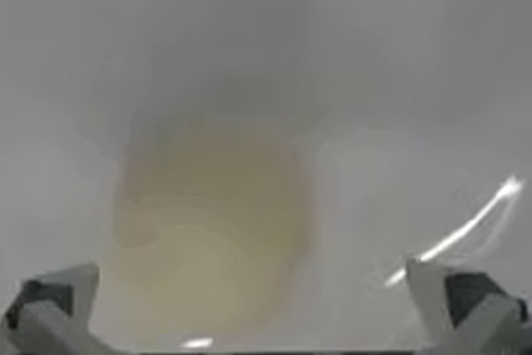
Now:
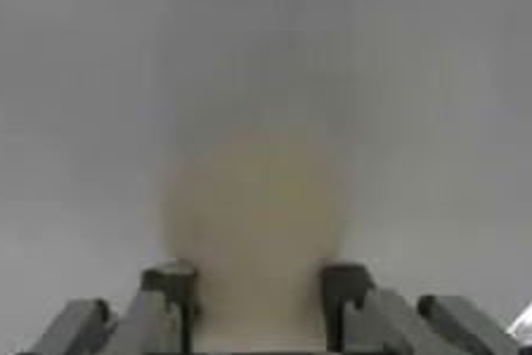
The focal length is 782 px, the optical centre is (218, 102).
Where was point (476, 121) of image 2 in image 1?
[432, 102]
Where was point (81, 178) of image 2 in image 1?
[130, 120]
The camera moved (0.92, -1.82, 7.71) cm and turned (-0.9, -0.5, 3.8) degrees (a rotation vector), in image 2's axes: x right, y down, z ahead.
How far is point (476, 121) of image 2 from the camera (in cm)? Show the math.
In image 1: (432, 102)
Lens distortion: small
Corrected for the turn = (432, 102) rotated by (0.9, 0.5, -3.8) degrees = (439, 75)
Parallax in y = 75 - 121 = -46 px
Pixels from centre = 75 - 102 = -27 px
Depth = (focal length · move down - pixels from centre · move ahead) / parallax = (782 · (-1.82) - (-27) · 7.71) / (-46) = (-1423.24 - (-208.17)) / (-46) = -1215.07 / (-46) = 26.4 cm
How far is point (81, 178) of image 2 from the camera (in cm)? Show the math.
In image 1: (130, 120)
Lens distortion: small
Corrected for the turn = (130, 120) rotated by (0.9, 0.5, -3.8) degrees = (138, 113)
Parallax in y = 113 - 178 = -65 px
Pixels from centre = 113 - 102 = 11 px
Depth = (focal length · move down - pixels from centre · move ahead) / parallax = (782 · (-1.82) - 11 · 7.71) / (-65) = (-1423.24 - 84.81) / (-65) = -1508.05 / (-65) = 23.2 cm
